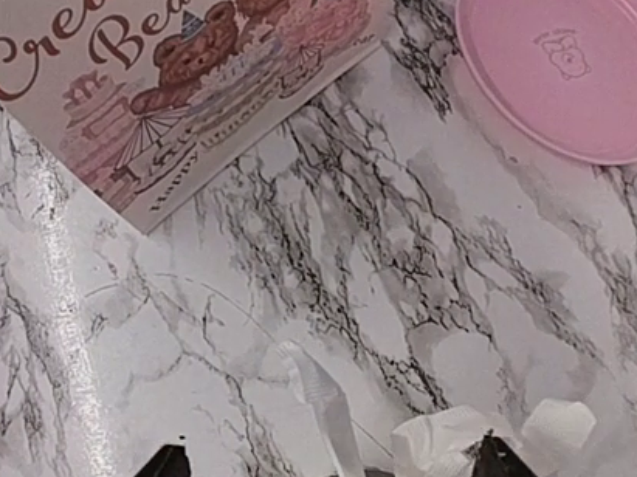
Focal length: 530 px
> Between the spot at (498, 68) and the spot at (101, 456), which is at greater depth?
The spot at (498, 68)
> Between the spot at (163, 140) and the spot at (330, 343), which is at greater depth?
The spot at (330, 343)
> What is the distance between the camera and the spot at (287, 253)?
~12.9 inches
> Depth reading at the spot at (30, 307)?
~12.2 inches
> Distance of the spot at (512, 168) from camera < 20 inches?
Yes
> What's the spatial distance between the spot at (163, 140) and the spot at (101, 456)?
~7.6 inches
> How far would I have to move to get from the spot at (287, 253) to the spot at (330, 343) in a straight line?
~2.4 inches
> Distance, the spot at (498, 68) to the spot at (512, 168)?
~3.0 inches
